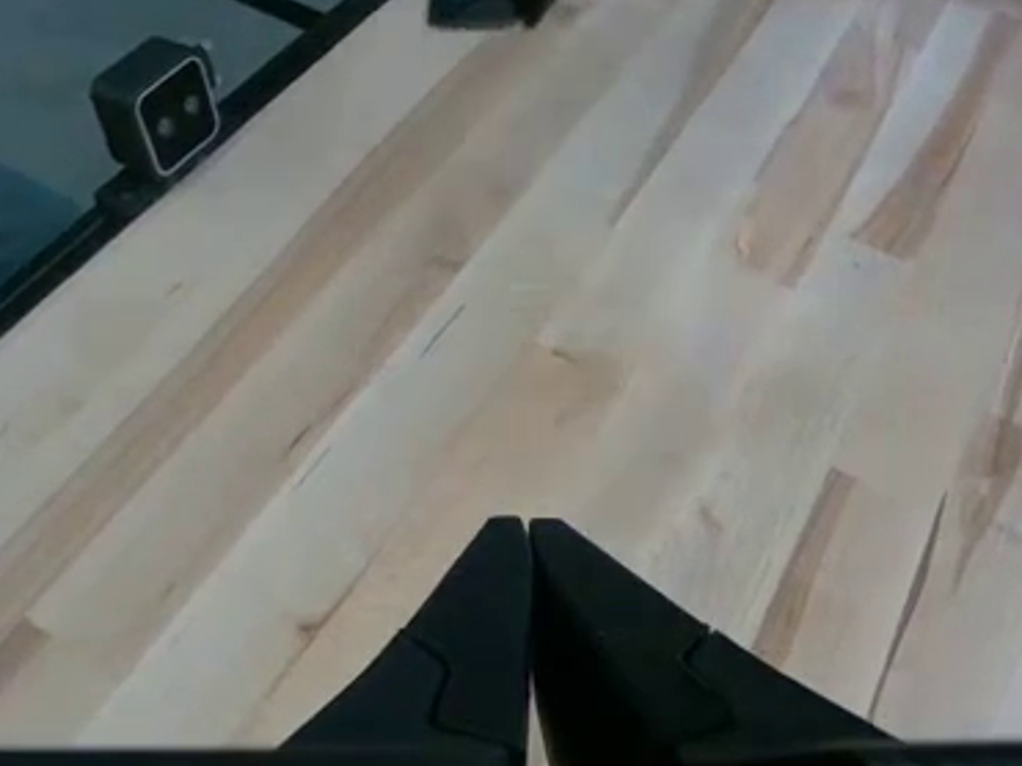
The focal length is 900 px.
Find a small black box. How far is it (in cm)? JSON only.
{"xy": [158, 103], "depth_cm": 38.8}
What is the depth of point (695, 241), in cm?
42.2
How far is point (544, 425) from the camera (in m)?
0.36
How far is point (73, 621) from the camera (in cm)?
30.8
